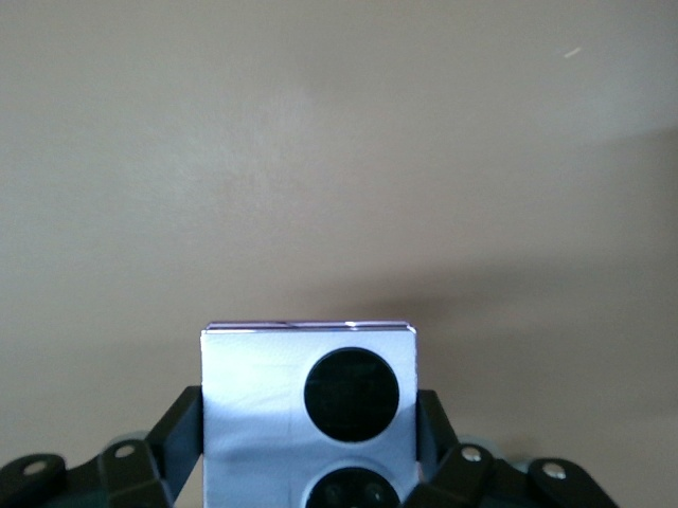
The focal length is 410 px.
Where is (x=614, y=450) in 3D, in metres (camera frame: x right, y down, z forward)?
(0.209, 0.149, 0.310)

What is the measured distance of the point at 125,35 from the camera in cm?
28.5

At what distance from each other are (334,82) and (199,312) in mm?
192

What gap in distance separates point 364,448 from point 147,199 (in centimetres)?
23.7

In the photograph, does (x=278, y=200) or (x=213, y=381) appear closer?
(x=213, y=381)

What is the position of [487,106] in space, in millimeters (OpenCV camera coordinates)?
(104, -106, 289)

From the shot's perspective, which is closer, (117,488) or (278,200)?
(117,488)

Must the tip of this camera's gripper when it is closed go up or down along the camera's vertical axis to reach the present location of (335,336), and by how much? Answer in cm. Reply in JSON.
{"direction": "up", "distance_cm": 3.1}

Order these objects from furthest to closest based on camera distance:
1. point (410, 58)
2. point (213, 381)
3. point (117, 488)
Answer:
point (410, 58) → point (213, 381) → point (117, 488)

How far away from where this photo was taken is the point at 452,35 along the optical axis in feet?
0.937

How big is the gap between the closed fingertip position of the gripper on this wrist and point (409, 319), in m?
0.151

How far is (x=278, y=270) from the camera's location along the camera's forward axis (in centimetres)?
29.8

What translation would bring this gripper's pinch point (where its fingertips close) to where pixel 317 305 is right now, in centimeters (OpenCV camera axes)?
(-0.7, -2.3, 13.7)

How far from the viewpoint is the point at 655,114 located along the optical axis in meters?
0.291

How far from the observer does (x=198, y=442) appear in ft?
0.467

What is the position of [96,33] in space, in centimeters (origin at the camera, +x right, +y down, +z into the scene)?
(-17.2, -15.6, 28.5)

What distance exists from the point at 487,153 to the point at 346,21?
0.136 meters

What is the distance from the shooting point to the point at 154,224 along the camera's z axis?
29.6 cm

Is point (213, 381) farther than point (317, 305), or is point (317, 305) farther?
point (317, 305)

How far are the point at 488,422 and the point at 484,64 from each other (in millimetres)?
263

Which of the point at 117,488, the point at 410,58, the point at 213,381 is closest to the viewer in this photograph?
the point at 117,488

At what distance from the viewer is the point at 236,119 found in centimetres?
29.0

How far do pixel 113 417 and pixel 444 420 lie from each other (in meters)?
0.281

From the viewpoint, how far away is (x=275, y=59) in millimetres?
286

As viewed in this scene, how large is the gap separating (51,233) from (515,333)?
0.348 metres

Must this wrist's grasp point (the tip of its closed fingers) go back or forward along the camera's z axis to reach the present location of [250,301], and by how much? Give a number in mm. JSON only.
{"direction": "forward", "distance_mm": 136}

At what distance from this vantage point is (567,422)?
0.308m
